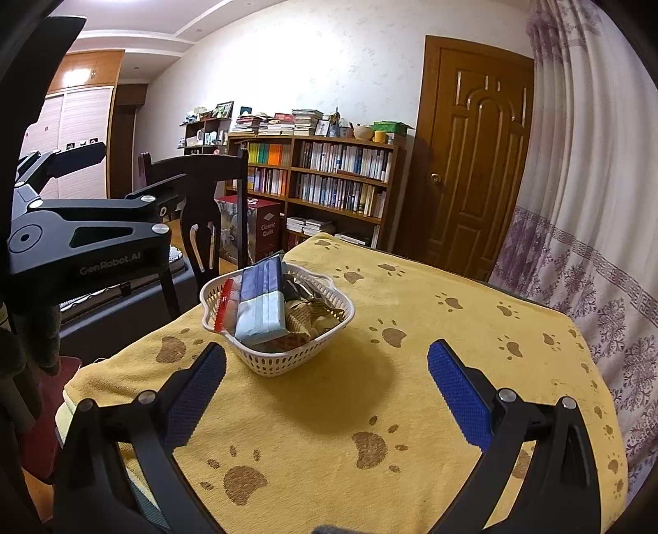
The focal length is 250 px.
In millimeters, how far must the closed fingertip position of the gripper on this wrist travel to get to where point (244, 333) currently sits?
133

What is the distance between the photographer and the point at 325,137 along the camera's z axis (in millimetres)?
1651

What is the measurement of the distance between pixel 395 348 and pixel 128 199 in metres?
0.36

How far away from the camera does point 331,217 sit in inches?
79.97

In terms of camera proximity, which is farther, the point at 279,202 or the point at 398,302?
the point at 279,202

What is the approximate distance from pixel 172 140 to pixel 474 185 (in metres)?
3.94

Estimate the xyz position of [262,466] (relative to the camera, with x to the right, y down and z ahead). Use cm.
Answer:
(-6.1, 18.5, 18.1)

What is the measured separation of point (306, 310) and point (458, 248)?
1.71 metres

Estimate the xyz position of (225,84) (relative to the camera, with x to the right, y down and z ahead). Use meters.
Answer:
(-1.195, -2.196, 2.193)

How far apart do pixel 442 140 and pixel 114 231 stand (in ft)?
6.11

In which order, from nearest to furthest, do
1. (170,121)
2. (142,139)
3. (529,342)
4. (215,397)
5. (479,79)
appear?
1. (215,397)
2. (529,342)
3. (479,79)
4. (170,121)
5. (142,139)

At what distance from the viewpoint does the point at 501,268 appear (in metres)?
1.30

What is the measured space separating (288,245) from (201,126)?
2.00 metres

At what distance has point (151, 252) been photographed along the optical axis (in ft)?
0.27

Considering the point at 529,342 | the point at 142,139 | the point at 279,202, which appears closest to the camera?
the point at 529,342

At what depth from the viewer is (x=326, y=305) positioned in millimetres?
294

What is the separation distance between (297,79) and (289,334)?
238.4 cm

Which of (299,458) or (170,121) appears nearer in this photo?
(299,458)

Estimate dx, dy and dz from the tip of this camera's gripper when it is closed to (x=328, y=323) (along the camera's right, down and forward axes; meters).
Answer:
(0.001, 0.023, 0.152)

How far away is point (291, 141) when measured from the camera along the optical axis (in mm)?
1763

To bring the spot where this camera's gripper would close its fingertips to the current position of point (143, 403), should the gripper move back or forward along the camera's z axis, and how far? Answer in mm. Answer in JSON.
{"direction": "back", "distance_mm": 71}

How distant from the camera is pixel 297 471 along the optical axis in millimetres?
181

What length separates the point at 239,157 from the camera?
2.624 ft

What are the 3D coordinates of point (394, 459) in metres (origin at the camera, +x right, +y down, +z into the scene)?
(0.069, 0.195, 0.200)

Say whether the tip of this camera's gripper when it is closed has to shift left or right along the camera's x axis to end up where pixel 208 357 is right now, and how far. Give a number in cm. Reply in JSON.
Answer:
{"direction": "left", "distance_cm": 5.2}

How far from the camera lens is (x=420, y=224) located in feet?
5.73
